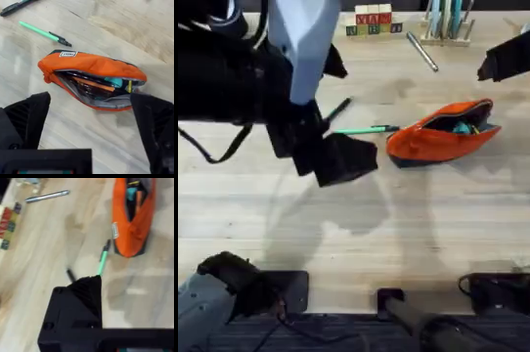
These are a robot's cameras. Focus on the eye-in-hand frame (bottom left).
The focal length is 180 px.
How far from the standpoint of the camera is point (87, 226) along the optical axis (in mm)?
498

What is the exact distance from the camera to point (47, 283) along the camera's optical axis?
50.3cm

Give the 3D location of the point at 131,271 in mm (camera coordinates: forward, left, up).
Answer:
(440, -113, -18)

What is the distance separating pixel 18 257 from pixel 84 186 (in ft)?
0.947

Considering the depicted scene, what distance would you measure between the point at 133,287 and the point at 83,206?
0.271 meters

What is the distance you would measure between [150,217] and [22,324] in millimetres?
444

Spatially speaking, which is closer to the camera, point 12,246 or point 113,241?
point 113,241

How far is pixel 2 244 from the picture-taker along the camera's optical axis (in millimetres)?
541

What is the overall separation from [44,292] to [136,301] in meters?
0.252

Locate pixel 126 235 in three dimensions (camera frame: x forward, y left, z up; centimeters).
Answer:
(37.7, -8.5, 6.5)

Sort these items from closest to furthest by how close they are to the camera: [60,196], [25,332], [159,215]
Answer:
[159,215], [25,332], [60,196]

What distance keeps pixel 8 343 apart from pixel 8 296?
129 millimetres

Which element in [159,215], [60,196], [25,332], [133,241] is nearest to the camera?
[133,241]

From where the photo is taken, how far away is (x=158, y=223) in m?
0.442

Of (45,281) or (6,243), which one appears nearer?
(45,281)

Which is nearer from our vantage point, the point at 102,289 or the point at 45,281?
the point at 102,289

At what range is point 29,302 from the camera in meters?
0.509

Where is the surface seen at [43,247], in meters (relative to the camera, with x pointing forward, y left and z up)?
(0.527, 0.126, 0.051)

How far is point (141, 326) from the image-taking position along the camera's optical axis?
410 millimetres

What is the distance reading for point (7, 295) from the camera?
0.534 meters

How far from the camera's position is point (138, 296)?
424 mm

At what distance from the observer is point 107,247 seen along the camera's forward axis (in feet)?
1.521
